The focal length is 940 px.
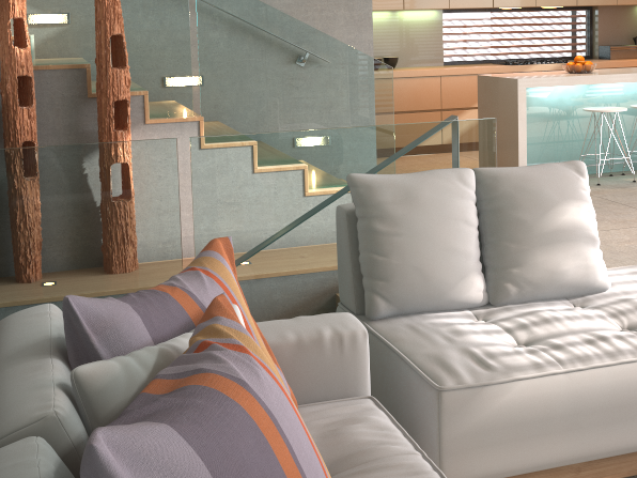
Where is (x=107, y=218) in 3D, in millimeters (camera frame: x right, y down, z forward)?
(-810, -82, 3703)

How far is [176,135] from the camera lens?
5.73m

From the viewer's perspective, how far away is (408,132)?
3.96 metres

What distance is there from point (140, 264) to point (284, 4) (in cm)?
389

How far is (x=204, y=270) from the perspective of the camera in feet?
7.82

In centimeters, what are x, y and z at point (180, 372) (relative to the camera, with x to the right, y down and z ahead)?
(-24, 22, 168)

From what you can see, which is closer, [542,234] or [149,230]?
[542,234]

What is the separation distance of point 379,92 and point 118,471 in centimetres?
498

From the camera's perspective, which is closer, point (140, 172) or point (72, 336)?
point (72, 336)

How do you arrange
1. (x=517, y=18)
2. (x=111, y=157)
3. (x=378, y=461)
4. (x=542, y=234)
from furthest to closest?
(x=517, y=18) → (x=111, y=157) → (x=542, y=234) → (x=378, y=461)

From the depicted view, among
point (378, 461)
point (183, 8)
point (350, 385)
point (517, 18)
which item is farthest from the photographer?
point (517, 18)

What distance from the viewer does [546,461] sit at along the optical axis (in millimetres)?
2805

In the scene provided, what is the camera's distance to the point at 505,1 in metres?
10.1

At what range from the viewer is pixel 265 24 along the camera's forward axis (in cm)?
582

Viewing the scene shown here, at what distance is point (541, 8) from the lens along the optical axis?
10.7m

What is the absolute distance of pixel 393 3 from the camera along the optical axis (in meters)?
9.72

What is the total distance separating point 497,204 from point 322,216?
82 centimetres

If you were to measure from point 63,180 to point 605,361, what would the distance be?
207 cm

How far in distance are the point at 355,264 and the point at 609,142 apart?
5.37 meters

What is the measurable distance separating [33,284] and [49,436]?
2.10 metres

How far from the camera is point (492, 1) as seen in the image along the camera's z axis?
1001cm

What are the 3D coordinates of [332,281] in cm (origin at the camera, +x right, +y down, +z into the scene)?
(6, 17, 401)

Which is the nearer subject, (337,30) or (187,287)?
(187,287)
